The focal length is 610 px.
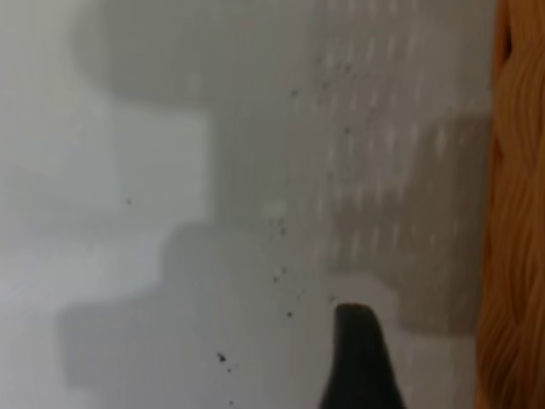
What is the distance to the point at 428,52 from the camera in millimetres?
164

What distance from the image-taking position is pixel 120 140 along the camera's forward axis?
161 millimetres

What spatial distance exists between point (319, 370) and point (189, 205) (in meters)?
0.061

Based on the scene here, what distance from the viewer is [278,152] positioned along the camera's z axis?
165 mm

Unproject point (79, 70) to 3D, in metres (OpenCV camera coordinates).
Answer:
(-0.050, -0.035, 0.157)

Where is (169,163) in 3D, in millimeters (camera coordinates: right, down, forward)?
(-28, -11, 163)

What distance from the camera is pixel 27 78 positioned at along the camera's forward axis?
0.513 feet

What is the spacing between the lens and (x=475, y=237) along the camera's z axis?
0.171 metres

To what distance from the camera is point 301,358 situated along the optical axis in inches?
6.85

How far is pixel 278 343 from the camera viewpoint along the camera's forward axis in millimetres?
173

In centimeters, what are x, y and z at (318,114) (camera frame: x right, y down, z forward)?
(1.2, -2.4, 16.5)

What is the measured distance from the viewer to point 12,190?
0.160m

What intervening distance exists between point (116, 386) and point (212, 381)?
0.088 feet

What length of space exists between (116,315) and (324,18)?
9.8cm

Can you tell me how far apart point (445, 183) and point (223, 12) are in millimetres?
76

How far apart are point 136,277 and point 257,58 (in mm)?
68

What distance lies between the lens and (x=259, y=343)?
0.565 ft

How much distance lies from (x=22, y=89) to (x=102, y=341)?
0.070 m
